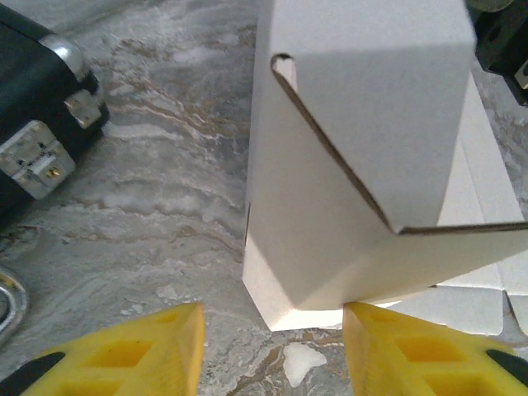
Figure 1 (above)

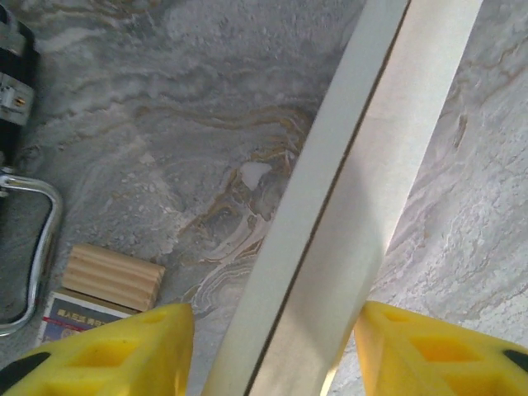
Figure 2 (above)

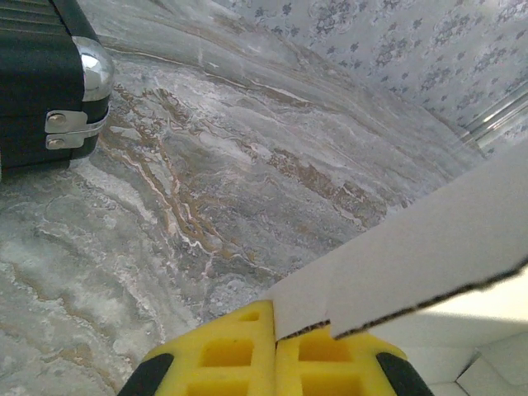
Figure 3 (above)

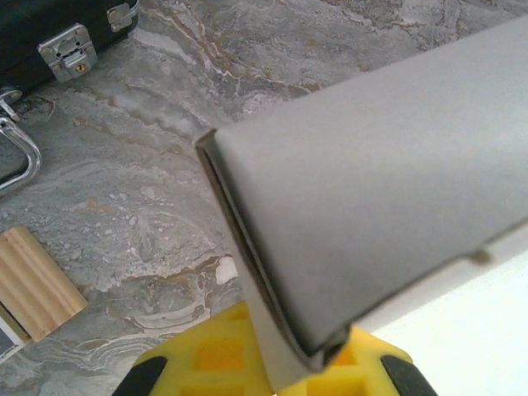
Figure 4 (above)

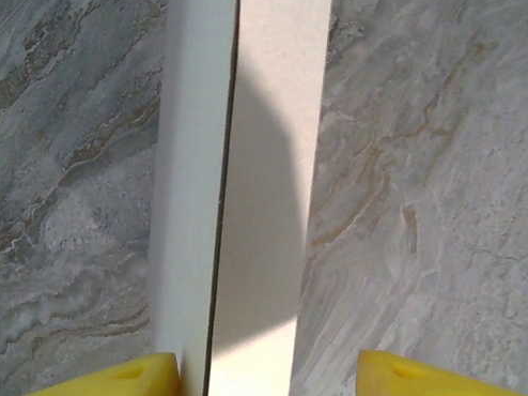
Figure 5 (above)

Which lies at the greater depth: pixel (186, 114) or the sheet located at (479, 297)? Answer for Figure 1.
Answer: Pixel (186, 114).
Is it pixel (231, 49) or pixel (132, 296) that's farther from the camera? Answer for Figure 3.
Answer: Pixel (231, 49).
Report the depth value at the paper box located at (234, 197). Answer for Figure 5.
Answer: 7.8 centimetres.
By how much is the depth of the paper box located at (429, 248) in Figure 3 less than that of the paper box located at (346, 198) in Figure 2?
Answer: 4.2 centimetres.
